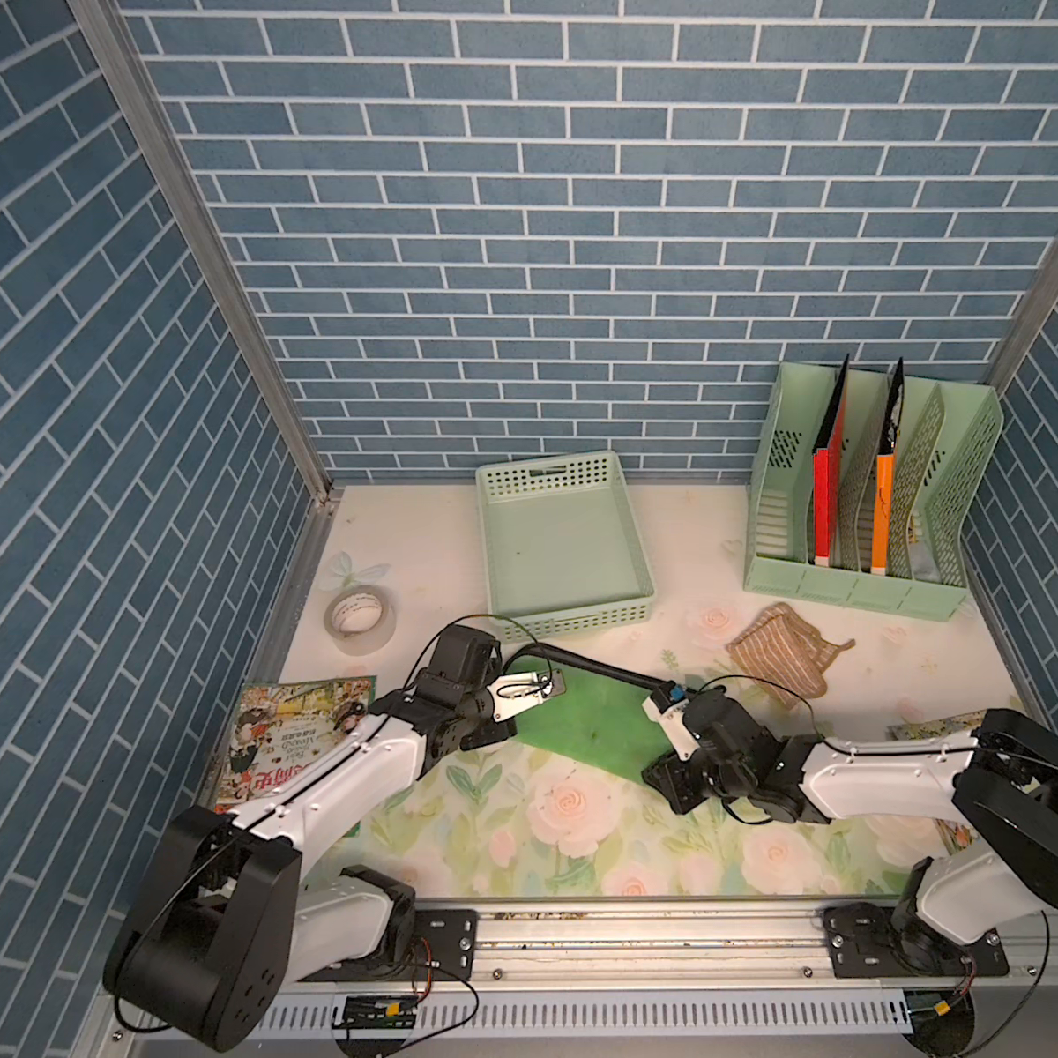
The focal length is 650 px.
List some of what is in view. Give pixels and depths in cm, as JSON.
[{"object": "green file organizer", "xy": [876, 478], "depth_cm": 86.7}, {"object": "green plastic basket", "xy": [562, 554], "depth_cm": 112.7}, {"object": "orange folder", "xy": [886, 457], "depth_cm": 84.7}, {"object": "red folder", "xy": [825, 469], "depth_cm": 88.8}, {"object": "roll of clear tape", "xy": [361, 621], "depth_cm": 103.0}]
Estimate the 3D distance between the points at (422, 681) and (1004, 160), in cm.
96.6
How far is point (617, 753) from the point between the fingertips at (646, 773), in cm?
4.7
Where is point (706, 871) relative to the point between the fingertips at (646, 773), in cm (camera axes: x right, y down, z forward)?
7.1, 9.9, -6.3
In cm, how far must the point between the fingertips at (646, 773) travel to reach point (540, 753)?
14.7
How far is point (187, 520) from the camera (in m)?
0.873
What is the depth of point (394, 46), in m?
0.741
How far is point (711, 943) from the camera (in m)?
0.767
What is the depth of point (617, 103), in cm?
78.4
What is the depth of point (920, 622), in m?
1.050
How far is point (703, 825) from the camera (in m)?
0.839
